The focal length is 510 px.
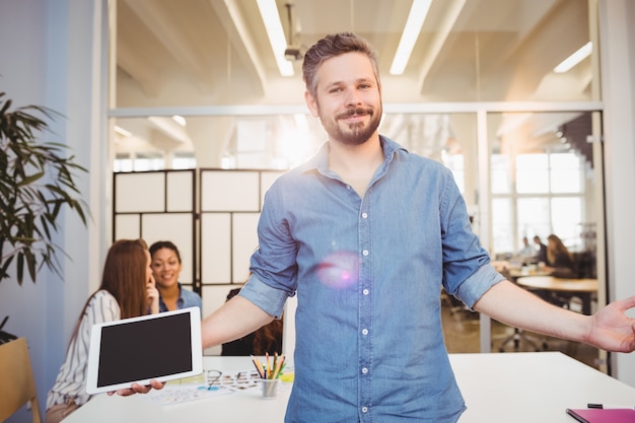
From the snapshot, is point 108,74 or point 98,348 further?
point 108,74

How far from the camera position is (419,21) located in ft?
13.6

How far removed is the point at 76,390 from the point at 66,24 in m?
2.82

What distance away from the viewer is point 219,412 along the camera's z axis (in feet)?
5.81

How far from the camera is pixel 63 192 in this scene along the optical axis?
2945 mm

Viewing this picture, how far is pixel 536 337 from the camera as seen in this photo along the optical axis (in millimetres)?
5016

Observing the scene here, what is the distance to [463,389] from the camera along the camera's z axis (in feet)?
6.49

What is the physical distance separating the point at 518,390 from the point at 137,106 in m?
3.54

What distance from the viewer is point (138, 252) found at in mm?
2908

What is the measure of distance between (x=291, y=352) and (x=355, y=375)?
1.00m

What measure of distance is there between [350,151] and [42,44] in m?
3.51

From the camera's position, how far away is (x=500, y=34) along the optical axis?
4.13 meters

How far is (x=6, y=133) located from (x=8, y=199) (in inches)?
14.4

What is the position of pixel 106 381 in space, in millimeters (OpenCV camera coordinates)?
(-509, 410, 1222)

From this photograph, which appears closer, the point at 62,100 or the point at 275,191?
the point at 275,191

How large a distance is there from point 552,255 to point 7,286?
4.19m

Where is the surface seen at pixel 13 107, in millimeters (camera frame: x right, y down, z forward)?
(-2246, -772, 3756)

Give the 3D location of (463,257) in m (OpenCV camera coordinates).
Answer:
(0.37, 0.12, 1.31)

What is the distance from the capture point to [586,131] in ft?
13.4

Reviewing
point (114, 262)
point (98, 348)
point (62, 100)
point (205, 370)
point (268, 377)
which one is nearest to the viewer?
point (98, 348)

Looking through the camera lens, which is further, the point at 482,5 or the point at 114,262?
the point at 482,5

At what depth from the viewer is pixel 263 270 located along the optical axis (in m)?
1.42

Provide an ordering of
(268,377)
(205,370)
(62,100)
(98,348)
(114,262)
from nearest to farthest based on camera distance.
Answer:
(98,348) → (268,377) → (205,370) → (114,262) → (62,100)
